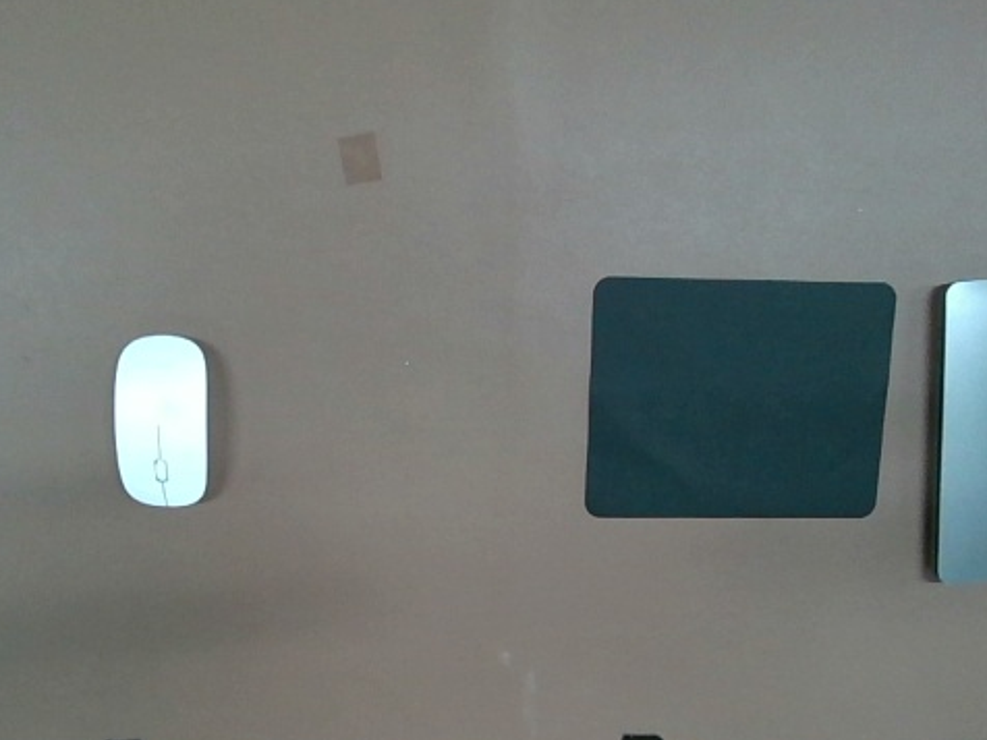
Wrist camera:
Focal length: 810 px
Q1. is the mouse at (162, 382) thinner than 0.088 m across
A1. Yes.

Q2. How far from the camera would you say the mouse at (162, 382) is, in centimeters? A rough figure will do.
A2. 51 cm.

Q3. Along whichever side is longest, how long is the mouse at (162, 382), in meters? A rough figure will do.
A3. 0.11 m.

